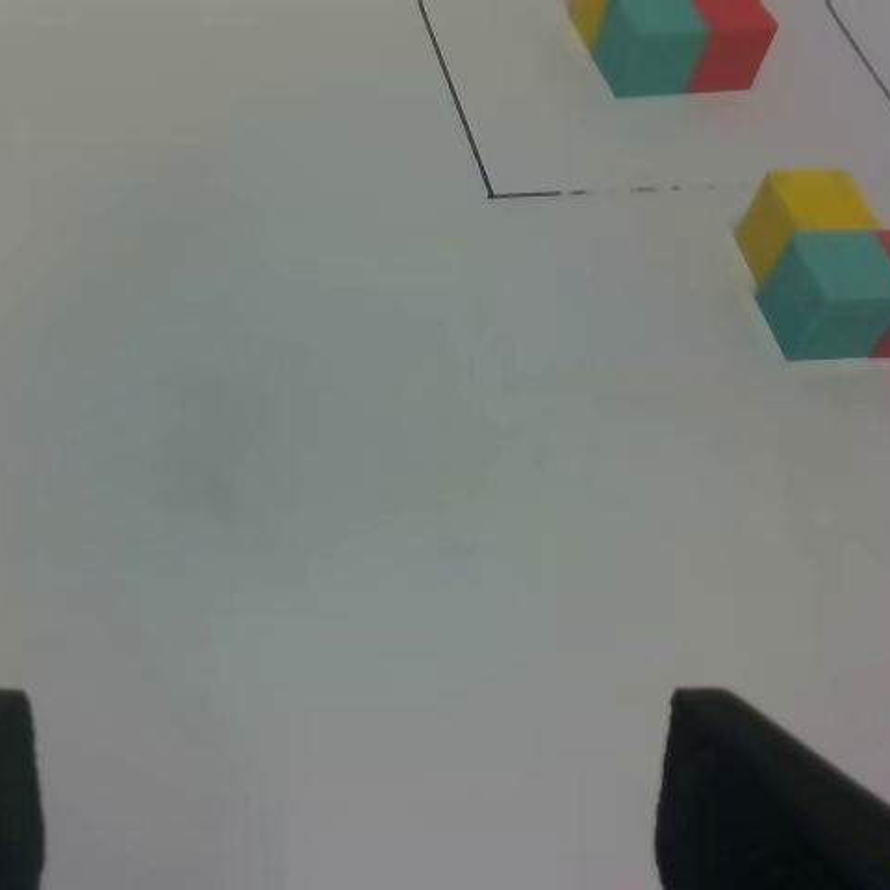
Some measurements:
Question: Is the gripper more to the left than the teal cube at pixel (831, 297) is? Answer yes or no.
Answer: yes

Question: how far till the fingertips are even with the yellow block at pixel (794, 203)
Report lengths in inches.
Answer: 15.3in more.

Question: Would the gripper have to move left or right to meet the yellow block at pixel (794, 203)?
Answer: Should be right.

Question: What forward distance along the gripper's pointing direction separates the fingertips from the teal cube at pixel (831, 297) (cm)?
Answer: Approximately 34.2cm.

